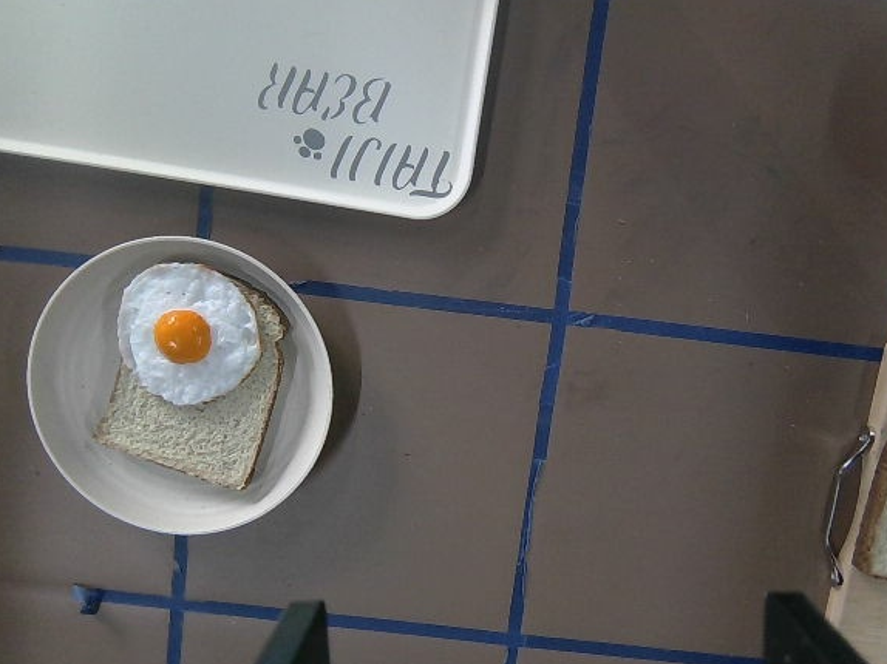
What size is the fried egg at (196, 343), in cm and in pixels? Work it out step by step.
Physical span ≈ 9.3 cm
Opposite edges: (133, 280), (237, 384)
Span in pixels = √((237 − 133)² + (384 − 280)²) = 147 px
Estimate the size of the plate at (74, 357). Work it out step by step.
Physical span ≈ 19.7 cm
Opposite edges: (27, 385), (331, 385)
Span in pixels = 331 − 27 = 304 px
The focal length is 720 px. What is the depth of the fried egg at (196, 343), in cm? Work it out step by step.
Depth = focal length × physical span ÷ span in pixels = 720 × 9.3 ÷ 147 = 45.6 cm
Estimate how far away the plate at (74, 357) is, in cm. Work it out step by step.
Depth = focal length × physical span ÷ span in pixels = 720 × 19.7 ÷ 304 = 46.7 cm
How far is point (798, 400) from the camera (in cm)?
50.3
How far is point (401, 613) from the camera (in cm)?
52.0
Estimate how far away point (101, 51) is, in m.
0.463
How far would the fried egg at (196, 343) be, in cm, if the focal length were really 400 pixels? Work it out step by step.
Depth = focal length × physical span ÷ span in pixels = 400 × 9.3 ÷ 147 = 25.3 cm
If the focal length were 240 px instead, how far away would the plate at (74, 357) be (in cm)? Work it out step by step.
Depth = focal length × physical span ÷ span in pixels = 240 × 19.7 ÷ 304 = 15.6 cm
